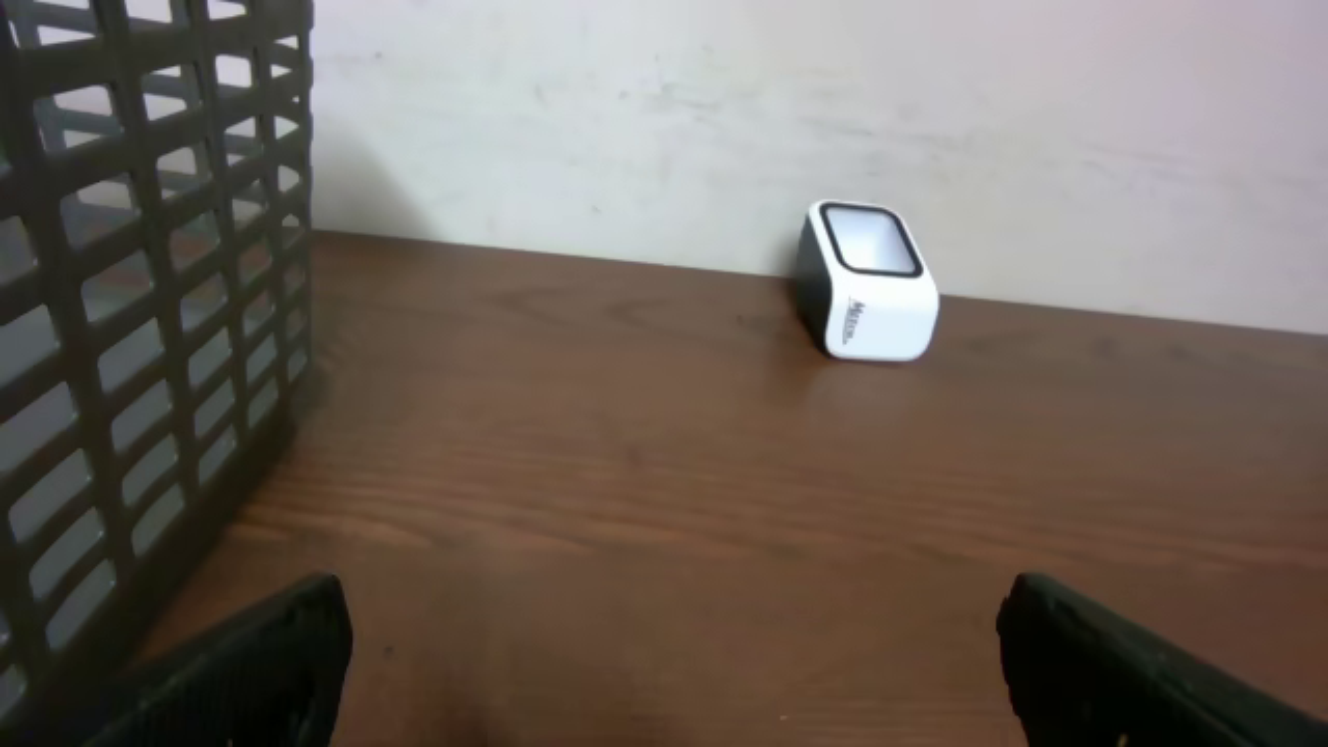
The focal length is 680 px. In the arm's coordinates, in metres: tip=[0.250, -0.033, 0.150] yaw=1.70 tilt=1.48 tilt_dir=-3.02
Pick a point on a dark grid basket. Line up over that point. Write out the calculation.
Dark grid basket: at (214, 308)
Spot straight below the gripper: below the picture
Error right in the picture ≈ -0.154 m
Error up in the picture ≈ 0.149 m
Picture right, in the arm's axes = (cos(yaw), sin(yaw)) = (cos(1.70), sin(1.70)) = (-0.129, 0.992)
Picture up, in the arm's axes = (-sin(yaw), cos(yaw)) = (-0.992, -0.129)
Move = error right × picture right + error up × picture up = -0.154 × (-0.129, 0.992) + 0.149 × (-0.992, -0.129) = (-0.128, -0.172) m
Goal = tip + move = (0.250, -0.033) + (-0.128, -0.172) = (0.122, -0.205) m
Length of the move = √((-0.128)² + (-0.172)²) = 0.214 m
Lined up to begin with (within 0.02 m)? 0.214 ≥ 0.02, so no
